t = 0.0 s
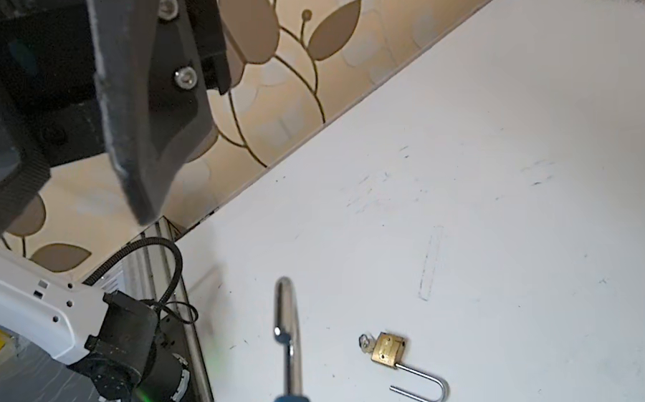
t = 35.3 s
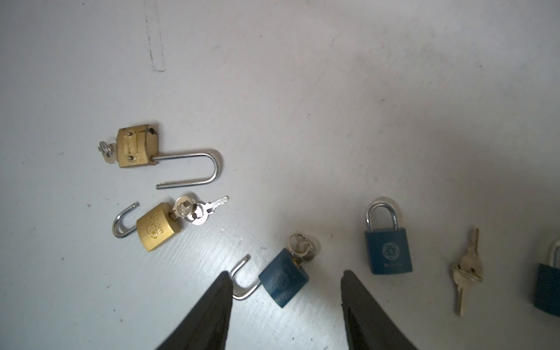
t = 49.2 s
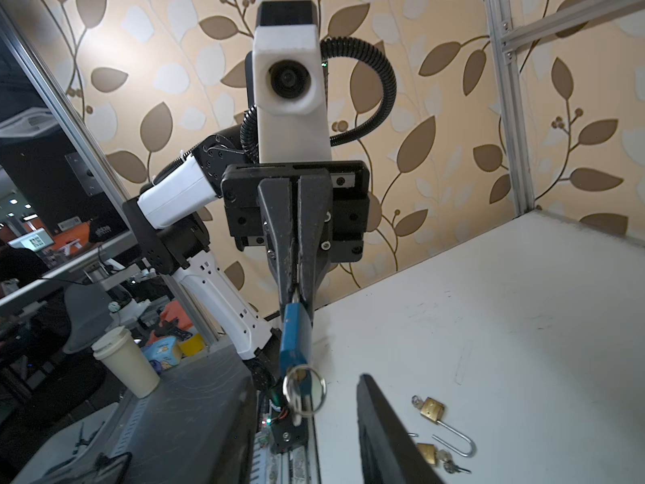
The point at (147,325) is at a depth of 1.203m.
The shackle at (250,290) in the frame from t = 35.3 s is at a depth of 0.138m.
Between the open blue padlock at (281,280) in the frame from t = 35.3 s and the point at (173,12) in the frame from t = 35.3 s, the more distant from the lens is the point at (173,12) in the frame from t = 35.3 s.
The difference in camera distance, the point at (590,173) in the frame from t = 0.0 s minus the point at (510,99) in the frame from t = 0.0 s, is -0.115m.
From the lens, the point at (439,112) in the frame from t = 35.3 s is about 0.139m away.
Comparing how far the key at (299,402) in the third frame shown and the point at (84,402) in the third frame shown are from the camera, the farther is the point at (84,402) in the third frame shown.
